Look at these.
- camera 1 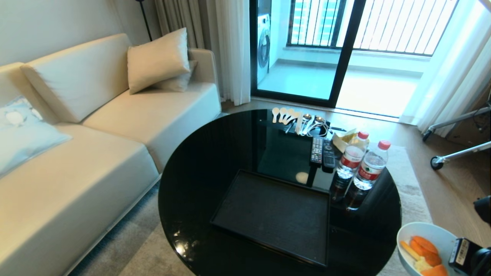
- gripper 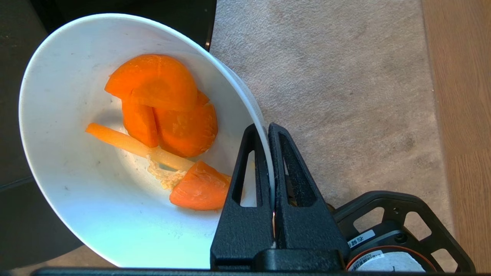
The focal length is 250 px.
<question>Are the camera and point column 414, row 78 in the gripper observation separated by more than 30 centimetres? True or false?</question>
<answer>true</answer>
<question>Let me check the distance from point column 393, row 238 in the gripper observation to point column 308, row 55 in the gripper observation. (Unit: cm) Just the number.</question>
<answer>57.7</answer>
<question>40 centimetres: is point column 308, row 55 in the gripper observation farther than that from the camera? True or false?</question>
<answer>true</answer>
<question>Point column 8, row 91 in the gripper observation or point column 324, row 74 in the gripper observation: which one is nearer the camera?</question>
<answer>point column 8, row 91 in the gripper observation</answer>
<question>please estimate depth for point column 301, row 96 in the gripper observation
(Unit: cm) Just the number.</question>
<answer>73.1</answer>
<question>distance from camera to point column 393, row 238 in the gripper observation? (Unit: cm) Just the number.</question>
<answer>22.9</answer>
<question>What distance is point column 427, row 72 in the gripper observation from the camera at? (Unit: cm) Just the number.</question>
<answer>69.7</answer>
